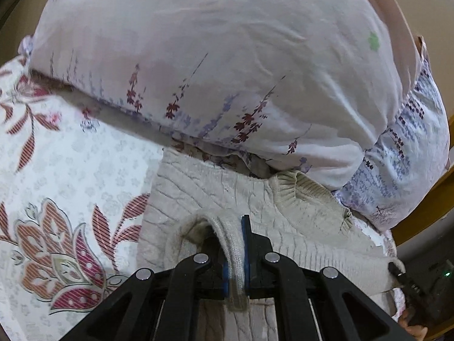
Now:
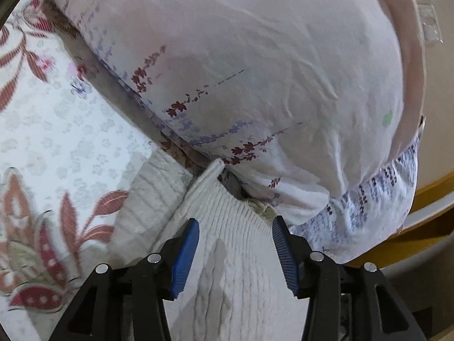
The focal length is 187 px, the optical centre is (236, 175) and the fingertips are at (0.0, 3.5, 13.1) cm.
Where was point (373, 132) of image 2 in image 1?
[366, 60]
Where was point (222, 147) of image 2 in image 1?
[225, 128]
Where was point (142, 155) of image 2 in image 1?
[158, 160]
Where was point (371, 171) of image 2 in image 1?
[391, 107]
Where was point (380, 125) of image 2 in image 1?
[369, 51]
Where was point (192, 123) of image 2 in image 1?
[190, 117]
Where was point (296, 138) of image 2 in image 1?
[288, 92]
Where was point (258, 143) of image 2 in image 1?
[254, 111]
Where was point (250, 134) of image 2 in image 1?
[243, 105]
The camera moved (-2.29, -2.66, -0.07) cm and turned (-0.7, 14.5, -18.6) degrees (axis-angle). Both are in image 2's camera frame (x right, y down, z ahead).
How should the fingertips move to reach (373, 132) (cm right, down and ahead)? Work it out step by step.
Match in image 1: (366, 60)
Lens distortion: too large to triangulate
Depth ~ 15.1 cm
Right of the camera ~ 14.1 cm
Down from the camera ~ -4.4 cm
Offset = (right, down, depth) - fingertips = (14.1, -4.4, 15.1) - (0.0, 3.5, 13.1) = (14.1, -7.9, 2.0) cm
Between the fingers? no
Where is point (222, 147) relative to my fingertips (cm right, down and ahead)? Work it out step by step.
Match in image 1: (225, 128)
Lens distortion: small
With the camera's turn undone = (225, 128) rotated by (0.7, -14.5, 18.6) degrees = (194, 115)
Shift in y = 115 - 147 = -32 px
Pixels from centre = 115 - 175 = -60 px
Depth = (focal length * move down - pixels from centre * move ahead) / shift = (187 * (-2.66) - (-60) * (-0.07)) / (-32) = (-497.42 - 4.2) / (-32) = -501.62 / (-32) = 15.7 cm
Right of the camera = (x - centre x) * depth / focal length = (222 - 236) * 15.7 / 187 = -1.2 cm
Down from the camera = (y - centre y) * depth / focal length = (147 - 175) * 15.7 / 187 = -2.4 cm
Offset = (right, down, depth) - fingertips = (-1.2, -2.4, 15.7) - (0.0, 3.5, 13.1) = (-1.2, -5.9, 2.6) cm
Between the fingers? no
